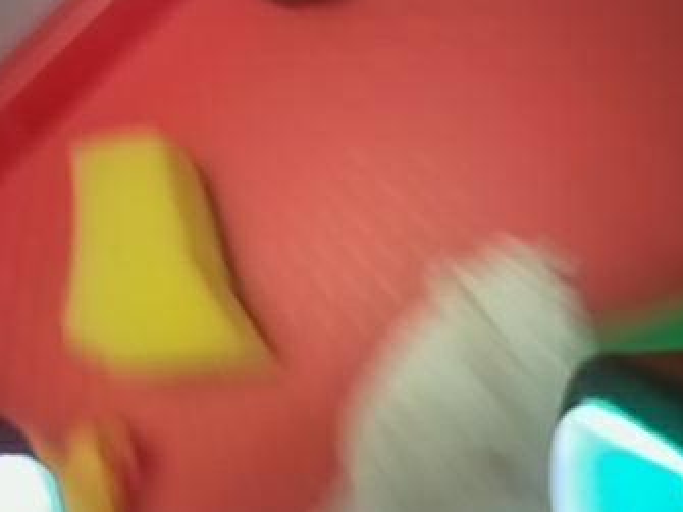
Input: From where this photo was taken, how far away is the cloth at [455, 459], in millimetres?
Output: Roughly 143 millimetres.
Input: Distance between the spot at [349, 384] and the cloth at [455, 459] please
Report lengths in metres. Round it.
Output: About 0.03 metres.
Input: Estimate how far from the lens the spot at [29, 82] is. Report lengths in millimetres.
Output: Looks like 172 millimetres.
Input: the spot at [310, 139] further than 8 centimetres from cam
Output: Yep.
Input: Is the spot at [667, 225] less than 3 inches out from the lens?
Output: Nope.
